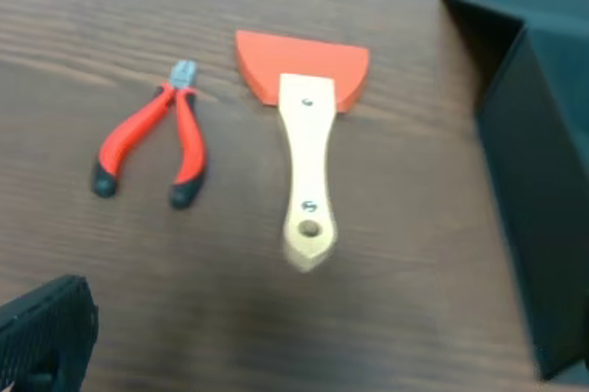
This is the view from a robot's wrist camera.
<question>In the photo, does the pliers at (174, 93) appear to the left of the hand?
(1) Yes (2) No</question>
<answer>(1) Yes</answer>
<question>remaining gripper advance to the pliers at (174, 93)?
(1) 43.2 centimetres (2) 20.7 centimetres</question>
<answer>(2) 20.7 centimetres</answer>
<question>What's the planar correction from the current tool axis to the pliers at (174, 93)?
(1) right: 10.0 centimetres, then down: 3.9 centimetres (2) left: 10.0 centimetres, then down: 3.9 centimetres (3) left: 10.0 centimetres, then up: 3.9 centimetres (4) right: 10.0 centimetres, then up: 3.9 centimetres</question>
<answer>(2) left: 10.0 centimetres, then down: 3.9 centimetres</answer>
